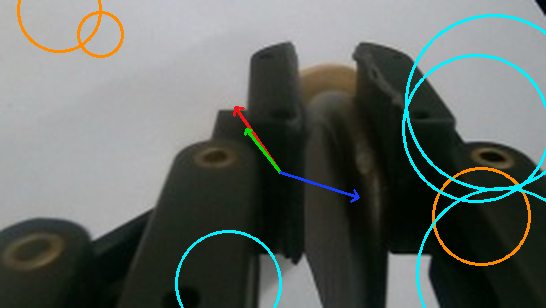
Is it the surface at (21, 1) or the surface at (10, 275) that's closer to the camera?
The surface at (10, 275).
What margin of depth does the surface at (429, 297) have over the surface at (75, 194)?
3.3 inches.
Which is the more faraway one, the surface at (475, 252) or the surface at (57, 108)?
The surface at (57, 108).
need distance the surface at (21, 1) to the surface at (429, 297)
11.3 inches.
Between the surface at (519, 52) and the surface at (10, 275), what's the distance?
19.7 inches.
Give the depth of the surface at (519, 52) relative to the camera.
18.2 inches.
